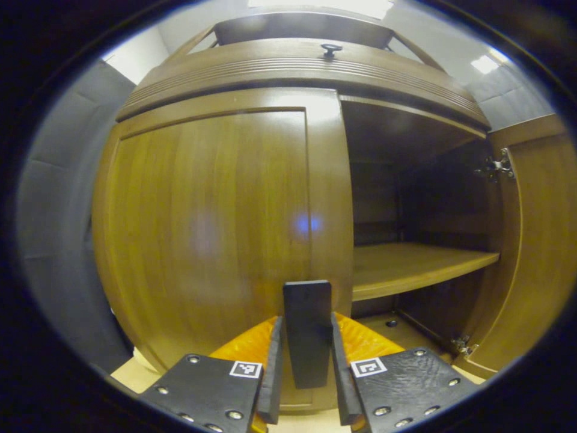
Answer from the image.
Which is nearer in depth, the spot at <378, 242> or the spot at <371, 114>? -> The spot at <371, 114>.
Which is nearer in depth, the spot at <199, 226> or the spot at <427, 210>? -> The spot at <199, 226>.
From where this photo was taken, how far away is the spot at <329, 75>? -> 15.3 cm.
Give me the range from the camera to the spot at <268, 86>. -> 15.8 cm.
